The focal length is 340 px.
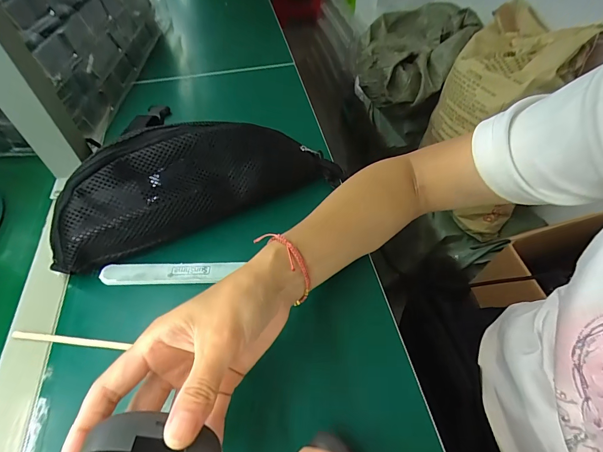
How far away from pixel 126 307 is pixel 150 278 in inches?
1.45

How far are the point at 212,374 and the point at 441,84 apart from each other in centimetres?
109.9

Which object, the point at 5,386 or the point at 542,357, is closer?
the point at 5,386

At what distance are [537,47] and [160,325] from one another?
1.036 metres

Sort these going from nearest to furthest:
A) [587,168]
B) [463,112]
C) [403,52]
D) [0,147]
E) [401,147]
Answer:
[587,168]
[0,147]
[463,112]
[403,52]
[401,147]

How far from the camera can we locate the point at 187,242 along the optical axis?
1.181 feet

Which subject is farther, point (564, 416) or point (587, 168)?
point (564, 416)

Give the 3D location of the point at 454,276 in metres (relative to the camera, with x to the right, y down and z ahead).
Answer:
(0.445, 0.146, 0.982)

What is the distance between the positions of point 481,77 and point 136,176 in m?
0.843

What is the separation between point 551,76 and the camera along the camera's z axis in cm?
72.9

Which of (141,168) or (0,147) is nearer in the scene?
(141,168)

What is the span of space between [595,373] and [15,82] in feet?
1.833

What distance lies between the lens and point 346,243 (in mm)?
301

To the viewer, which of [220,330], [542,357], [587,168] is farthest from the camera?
[542,357]

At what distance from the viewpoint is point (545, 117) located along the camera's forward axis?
241 mm

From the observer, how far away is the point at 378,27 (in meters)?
1.069

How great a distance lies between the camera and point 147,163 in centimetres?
32.7

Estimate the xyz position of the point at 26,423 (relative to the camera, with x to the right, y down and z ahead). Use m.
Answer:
(-0.211, 0.152, 0.260)

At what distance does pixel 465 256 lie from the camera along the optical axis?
993mm

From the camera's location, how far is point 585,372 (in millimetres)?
257

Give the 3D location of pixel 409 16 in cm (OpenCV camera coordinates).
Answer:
(37.5, -72.9, 117.7)

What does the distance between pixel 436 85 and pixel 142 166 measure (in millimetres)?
986

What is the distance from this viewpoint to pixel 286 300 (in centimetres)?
25.4
